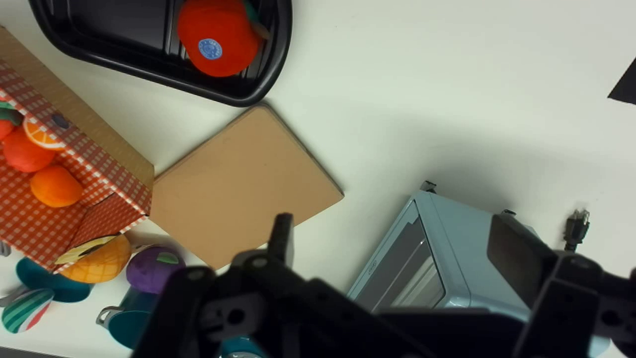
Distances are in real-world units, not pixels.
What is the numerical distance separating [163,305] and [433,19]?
15.22 inches

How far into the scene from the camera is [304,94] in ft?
1.418

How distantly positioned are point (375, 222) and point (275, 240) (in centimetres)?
42.0

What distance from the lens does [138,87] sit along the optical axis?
0.437 meters

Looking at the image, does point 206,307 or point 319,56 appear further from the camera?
point 319,56

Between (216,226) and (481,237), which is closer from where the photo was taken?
(481,237)

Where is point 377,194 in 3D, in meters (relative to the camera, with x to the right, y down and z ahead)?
(0.081, 0.020, 0.510)

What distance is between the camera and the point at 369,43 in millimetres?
399

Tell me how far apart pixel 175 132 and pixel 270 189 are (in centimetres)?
14.1

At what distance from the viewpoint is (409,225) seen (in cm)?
46.3

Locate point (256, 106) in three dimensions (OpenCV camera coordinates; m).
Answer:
(-0.075, -0.087, 0.431)

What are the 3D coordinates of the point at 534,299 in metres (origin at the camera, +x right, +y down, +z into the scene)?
(0.076, 0.042, 0.130)

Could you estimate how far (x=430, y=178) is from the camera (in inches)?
19.45

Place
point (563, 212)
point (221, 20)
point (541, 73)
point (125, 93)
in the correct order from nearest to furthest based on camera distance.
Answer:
point (221, 20), point (541, 73), point (125, 93), point (563, 212)

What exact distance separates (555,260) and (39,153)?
0.526m

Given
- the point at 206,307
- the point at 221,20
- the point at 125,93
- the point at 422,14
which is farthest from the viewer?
the point at 125,93

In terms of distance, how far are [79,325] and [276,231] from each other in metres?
0.769

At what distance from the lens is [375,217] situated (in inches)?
20.99

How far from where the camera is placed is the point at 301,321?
0.090 meters

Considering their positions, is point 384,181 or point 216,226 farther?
point 216,226

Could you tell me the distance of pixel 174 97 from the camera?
1.453 feet

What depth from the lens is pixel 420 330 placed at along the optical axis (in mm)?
90

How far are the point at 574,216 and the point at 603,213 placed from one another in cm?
3.9
